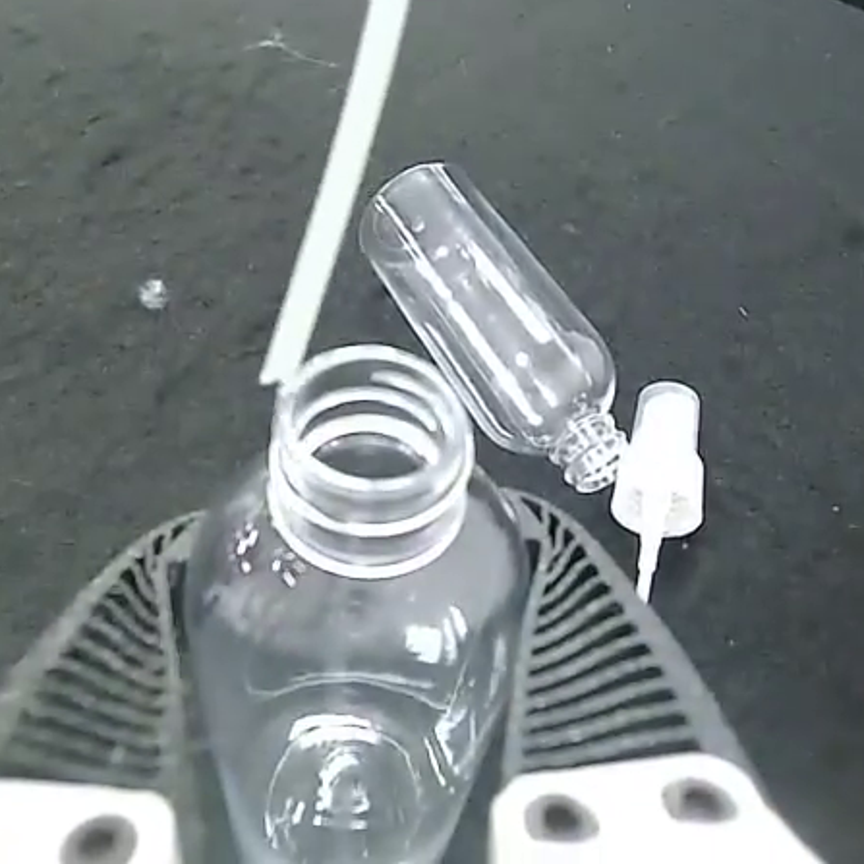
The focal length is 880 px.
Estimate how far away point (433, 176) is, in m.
0.265
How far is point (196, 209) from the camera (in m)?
0.306
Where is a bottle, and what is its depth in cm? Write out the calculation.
Pixel: (526, 362)
Endpoints: (401, 176), (607, 482)
Span in the image = sqrt((607 - 401)^2 + (482 - 176)^2) = 369 px
True span ≈ 11.0 cm
Depth = focal length * true span / span in the image = 880 * 11.0 / 369 = 26.2 cm
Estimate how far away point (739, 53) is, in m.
0.351
